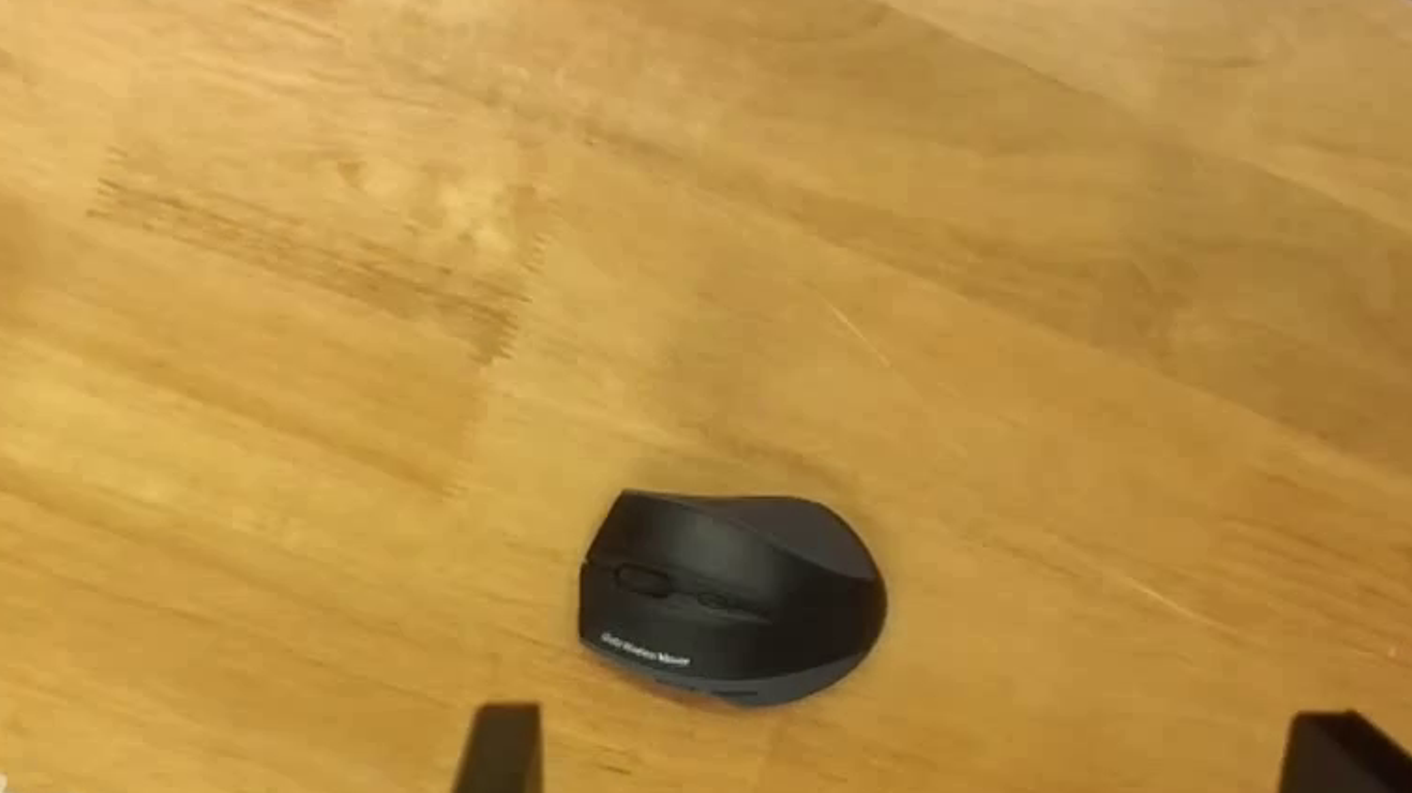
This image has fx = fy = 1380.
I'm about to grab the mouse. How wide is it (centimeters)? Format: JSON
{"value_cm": 6.7}
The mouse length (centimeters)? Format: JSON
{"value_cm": 10.5}
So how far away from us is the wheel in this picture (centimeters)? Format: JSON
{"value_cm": 43.6}
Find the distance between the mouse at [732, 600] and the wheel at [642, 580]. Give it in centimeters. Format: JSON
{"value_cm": 2.9}
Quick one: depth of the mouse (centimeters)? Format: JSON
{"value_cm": 43.4}
